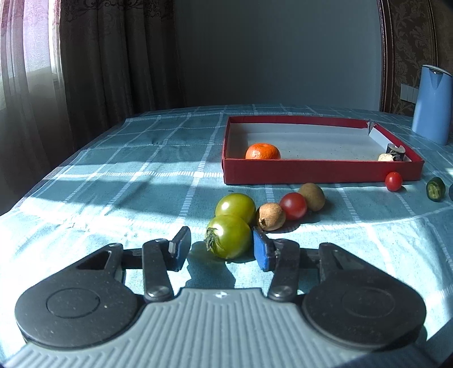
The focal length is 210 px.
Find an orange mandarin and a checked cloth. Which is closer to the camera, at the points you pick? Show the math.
Orange mandarin: at (263, 151), depth ≈ 24.8 cm
Checked cloth: at (127, 170), depth ≈ 29.9 cm
Compare the depths: 24.8 < 29.9
Closer: orange mandarin
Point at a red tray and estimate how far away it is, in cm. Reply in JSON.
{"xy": [320, 171], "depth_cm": 22.7}
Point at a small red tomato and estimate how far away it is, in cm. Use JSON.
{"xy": [393, 181], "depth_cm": 20.3}
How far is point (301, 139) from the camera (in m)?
0.35
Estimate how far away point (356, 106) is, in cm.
97.4
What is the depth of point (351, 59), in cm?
85.2
